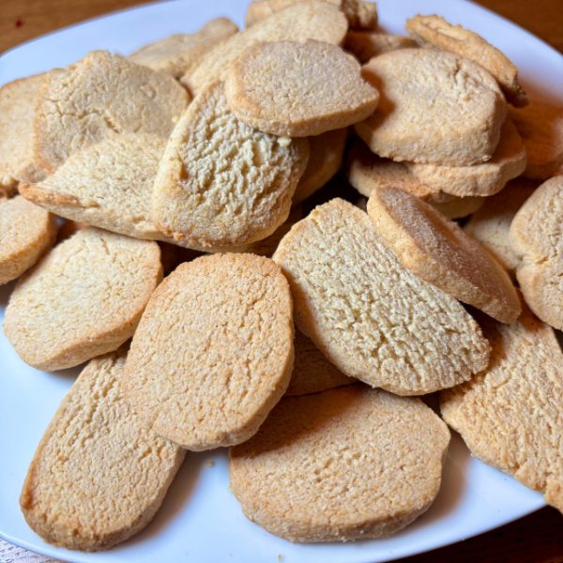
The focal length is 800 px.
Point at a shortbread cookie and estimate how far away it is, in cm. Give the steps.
Pixel: (340, 464)
Edge pixels: (231, 487), (448, 442)
Size in the image = √((448 - 231)² + (487 - 442)²) = 222 px
True size ≈ 6.3 cm
Depth = focal length × true size / size in the image = 800 × 6.3 / 222 = 22.7 cm
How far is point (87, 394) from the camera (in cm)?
24.3
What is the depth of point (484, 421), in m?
0.233
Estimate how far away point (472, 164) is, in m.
0.260
